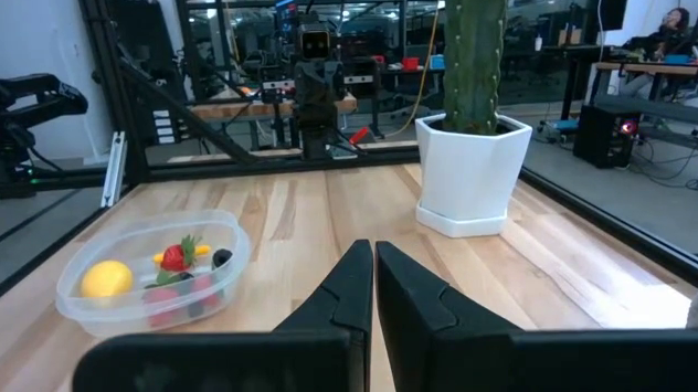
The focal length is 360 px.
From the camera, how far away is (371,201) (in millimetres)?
594

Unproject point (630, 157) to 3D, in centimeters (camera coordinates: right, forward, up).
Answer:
(242.9, 308.9, 33.4)

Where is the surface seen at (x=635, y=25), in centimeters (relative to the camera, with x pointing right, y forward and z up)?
(275.9, 343.4, 163.5)

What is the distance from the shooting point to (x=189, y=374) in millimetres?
35

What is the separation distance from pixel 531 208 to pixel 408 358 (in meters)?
0.535

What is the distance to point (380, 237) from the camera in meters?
0.481

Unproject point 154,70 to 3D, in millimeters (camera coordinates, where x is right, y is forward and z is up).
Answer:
(-1002, 1832, 648)

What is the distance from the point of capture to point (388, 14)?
402.5 cm

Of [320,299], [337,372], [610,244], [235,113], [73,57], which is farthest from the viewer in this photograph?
[73,57]

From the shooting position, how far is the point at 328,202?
0.597 meters

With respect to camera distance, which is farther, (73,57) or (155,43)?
(73,57)

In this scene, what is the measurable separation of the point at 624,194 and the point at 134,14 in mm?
3333

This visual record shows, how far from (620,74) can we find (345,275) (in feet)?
13.596

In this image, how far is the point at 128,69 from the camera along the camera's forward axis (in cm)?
65.1

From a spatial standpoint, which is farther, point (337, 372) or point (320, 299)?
point (320, 299)

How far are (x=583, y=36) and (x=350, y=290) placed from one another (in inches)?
185.66

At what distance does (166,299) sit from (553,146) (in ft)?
13.652

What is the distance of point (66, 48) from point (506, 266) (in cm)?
416.2

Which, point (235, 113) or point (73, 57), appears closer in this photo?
point (235, 113)

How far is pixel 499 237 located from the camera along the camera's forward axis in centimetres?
46.7

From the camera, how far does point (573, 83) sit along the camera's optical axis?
3967 mm

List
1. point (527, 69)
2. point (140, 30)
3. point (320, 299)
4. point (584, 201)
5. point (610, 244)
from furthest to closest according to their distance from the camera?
point (527, 69), point (140, 30), point (584, 201), point (610, 244), point (320, 299)

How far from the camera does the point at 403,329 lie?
7.9 cm
